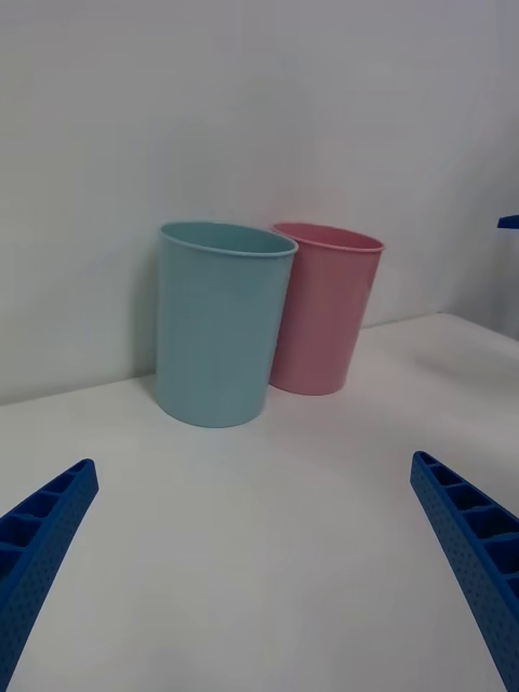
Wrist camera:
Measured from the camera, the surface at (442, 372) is 0.74 m away.
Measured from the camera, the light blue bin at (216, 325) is 0.46 m away.
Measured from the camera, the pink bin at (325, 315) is 0.57 m away.
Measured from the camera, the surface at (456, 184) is 0.87 m away.
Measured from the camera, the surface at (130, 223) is 0.51 m away.
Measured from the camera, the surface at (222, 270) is 0.43 m away.
